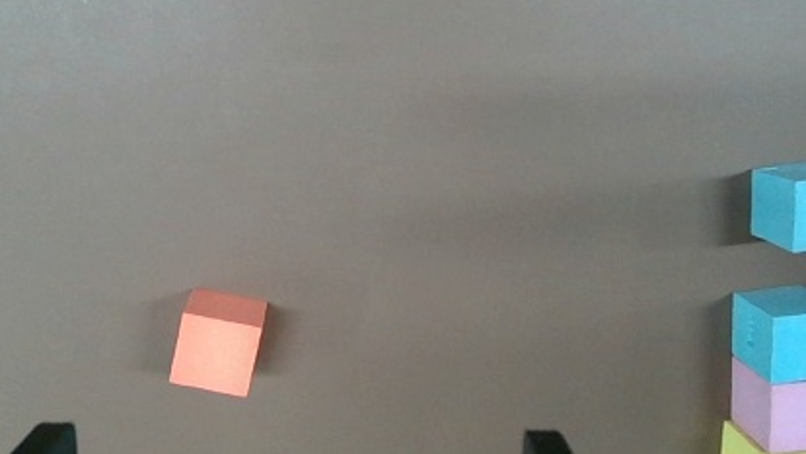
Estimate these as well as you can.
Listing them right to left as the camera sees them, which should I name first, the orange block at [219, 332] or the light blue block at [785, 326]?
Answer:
The light blue block.
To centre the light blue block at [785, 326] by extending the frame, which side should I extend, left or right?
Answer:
Right.
